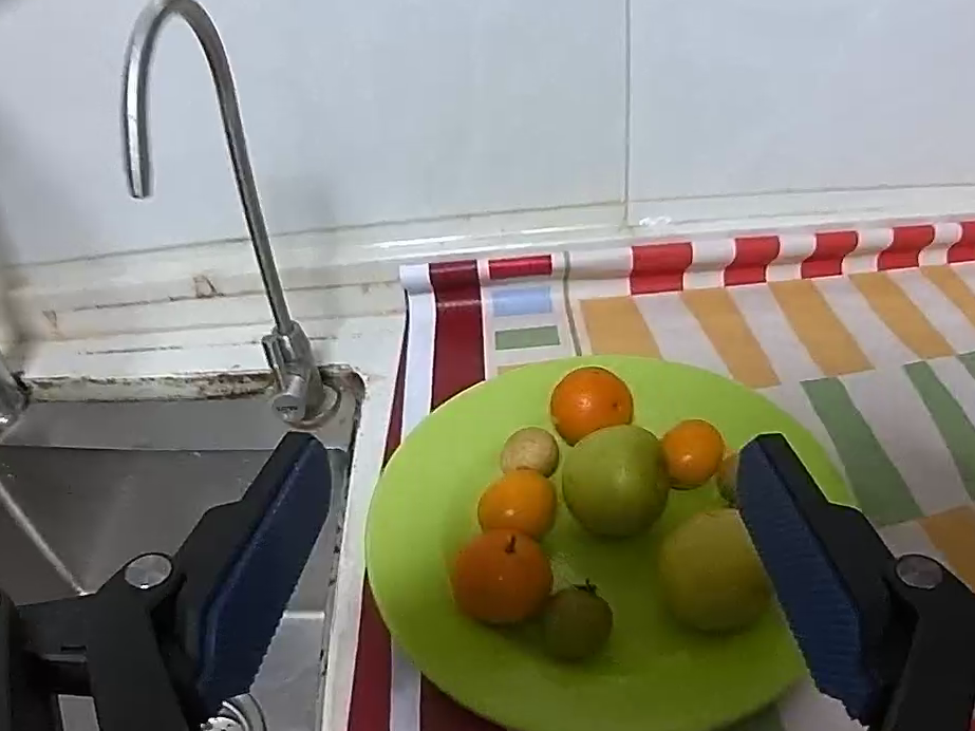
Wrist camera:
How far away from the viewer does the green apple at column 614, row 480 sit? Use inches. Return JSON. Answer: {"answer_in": 10.1}
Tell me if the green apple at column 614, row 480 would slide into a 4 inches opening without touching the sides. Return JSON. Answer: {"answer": true}
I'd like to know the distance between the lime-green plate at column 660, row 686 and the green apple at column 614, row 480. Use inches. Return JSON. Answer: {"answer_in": 3.5}
